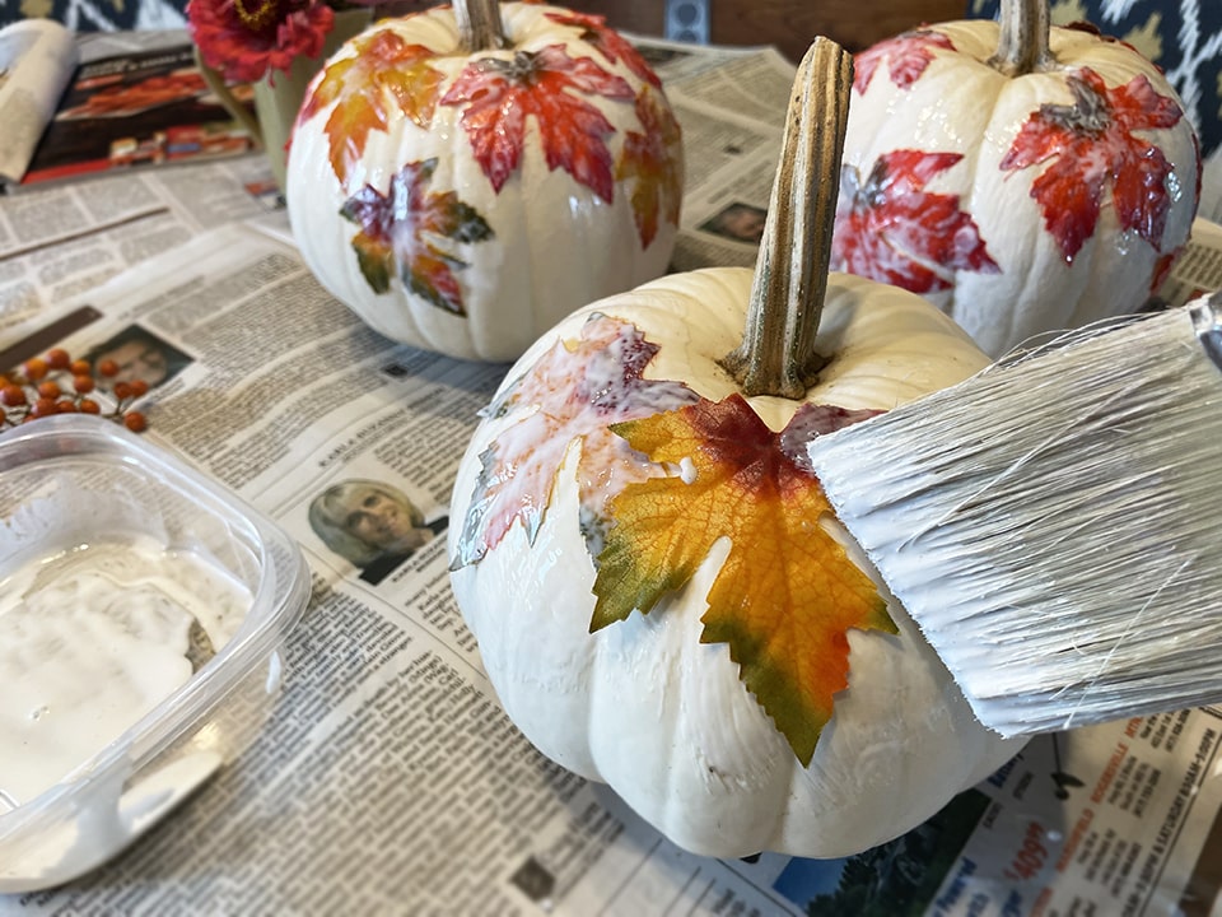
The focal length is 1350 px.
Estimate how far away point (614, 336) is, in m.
0.315
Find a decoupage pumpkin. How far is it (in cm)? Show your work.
Location: (716, 543)
Edge pixels: (735, 855), (811, 52)
Size in the image = √((811 − 735)² + (855 − 52)²) = 807 px
Real size ≈ 17.3 cm
Distance from the camera = focal length × real size ÷ size in the image = 1350 × 17.3 ÷ 807 = 28.9 cm
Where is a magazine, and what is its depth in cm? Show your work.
Location: (135, 117)
Edge pixels: (41, 140), (250, 92)
Size in the image = √((250 − 41)² + (140 − 92)²) = 214 px
Real size ≈ 10.8 cm
Distance from the camera = focal length × real size ÷ size in the image = 1350 × 10.8 ÷ 214 = 68.1 cm
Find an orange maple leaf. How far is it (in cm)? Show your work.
Location: (764, 561)
Edge pixels: (665, 413), (830, 716)
Size in the image = √((830 − 665)² + (716 − 413)²) = 345 px
Real size ≈ 7.1 cm
Distance from the camera = focal length × real size ÷ size in the image = 1350 × 7.1 ÷ 345 = 27.8 cm
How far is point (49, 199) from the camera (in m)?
0.608
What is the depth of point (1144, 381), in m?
0.237
